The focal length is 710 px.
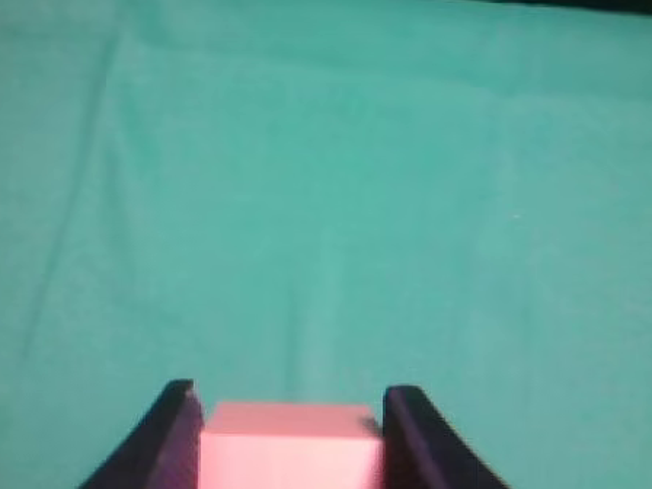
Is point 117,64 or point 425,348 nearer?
point 425,348

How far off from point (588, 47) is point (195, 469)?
365mm

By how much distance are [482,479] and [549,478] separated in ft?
0.927

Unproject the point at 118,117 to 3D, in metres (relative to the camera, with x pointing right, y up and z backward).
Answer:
(-0.131, 0.080, -0.444)

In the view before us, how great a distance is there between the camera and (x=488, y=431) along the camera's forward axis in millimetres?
354

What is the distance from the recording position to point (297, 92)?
1.394ft

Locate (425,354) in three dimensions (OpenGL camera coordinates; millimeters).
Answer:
(51, -56, -368)

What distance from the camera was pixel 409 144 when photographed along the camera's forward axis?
0.403 m

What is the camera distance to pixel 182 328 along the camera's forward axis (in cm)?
39.3

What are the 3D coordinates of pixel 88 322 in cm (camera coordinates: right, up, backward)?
(-13.5, -4.4, -40.1)

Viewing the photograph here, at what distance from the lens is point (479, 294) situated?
1.227 ft

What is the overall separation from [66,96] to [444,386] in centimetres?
29.7

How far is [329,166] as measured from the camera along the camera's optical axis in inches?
16.06

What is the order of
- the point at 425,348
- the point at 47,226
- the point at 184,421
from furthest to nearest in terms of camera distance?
1. the point at 47,226
2. the point at 425,348
3. the point at 184,421

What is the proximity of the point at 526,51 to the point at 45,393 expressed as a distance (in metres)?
0.327

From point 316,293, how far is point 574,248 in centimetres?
13.5

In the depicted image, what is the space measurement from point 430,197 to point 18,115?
0.272 m

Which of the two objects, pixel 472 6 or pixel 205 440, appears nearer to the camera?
pixel 205 440

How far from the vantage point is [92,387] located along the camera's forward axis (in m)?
0.385

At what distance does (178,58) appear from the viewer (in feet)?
1.467

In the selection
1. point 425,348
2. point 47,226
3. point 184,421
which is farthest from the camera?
point 47,226

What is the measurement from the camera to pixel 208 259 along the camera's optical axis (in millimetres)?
406

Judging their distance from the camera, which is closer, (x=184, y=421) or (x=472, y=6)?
(x=184, y=421)
